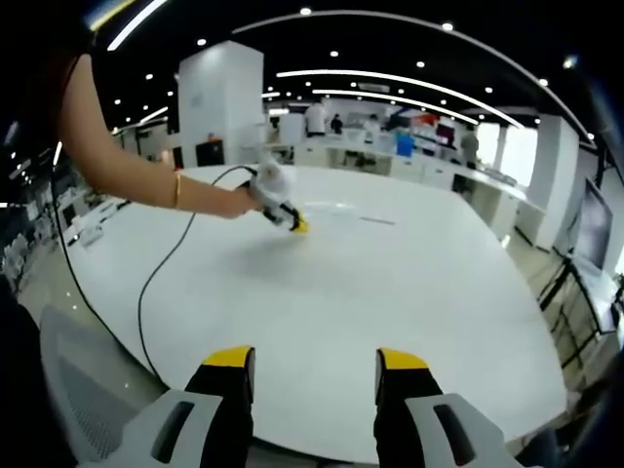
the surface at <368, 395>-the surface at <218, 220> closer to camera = the surface at <368, 395>
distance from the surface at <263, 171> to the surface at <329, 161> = 220.7 cm
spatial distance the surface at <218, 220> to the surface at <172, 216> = 22.6 cm
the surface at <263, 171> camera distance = 32.8 cm
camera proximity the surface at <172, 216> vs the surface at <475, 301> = the surface at <475, 301>
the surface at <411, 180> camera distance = 209.8 cm
